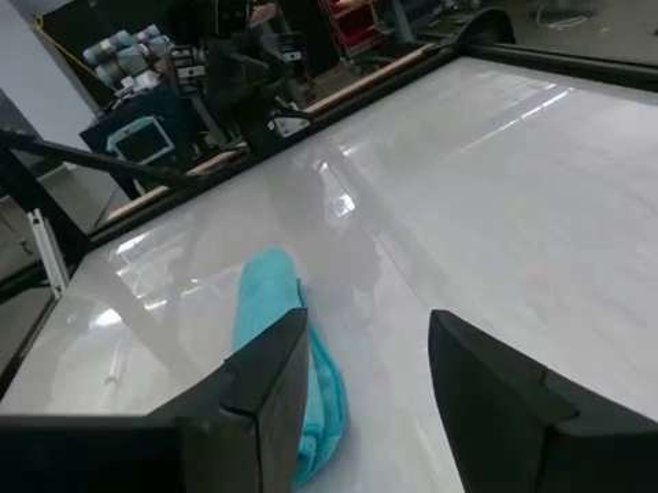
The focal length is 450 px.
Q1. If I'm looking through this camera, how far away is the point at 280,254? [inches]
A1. Maybe 15.4 inches.

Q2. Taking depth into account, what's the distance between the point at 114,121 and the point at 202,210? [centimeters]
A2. About 197.2 centimeters.

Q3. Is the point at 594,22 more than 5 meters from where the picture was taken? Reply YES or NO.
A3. NO.

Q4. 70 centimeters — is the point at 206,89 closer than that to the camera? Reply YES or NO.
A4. YES.

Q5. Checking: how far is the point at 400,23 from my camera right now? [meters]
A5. I'd say 3.235 meters.

